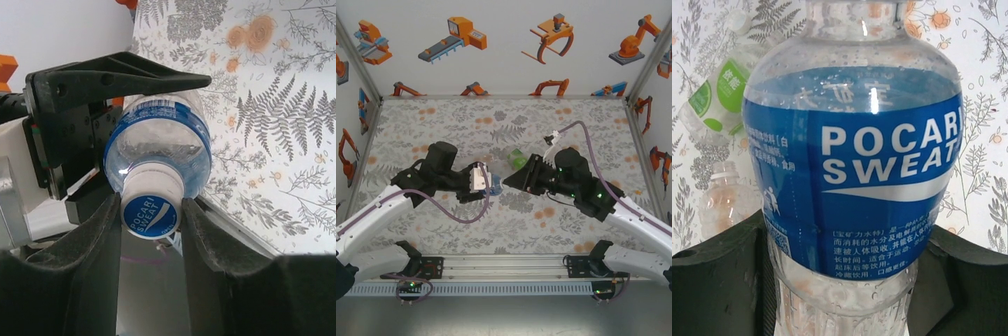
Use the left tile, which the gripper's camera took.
### What's the depth to the bottle cap at pixel (x=151, y=205)? Roughly is fine.
about 134 millimeters

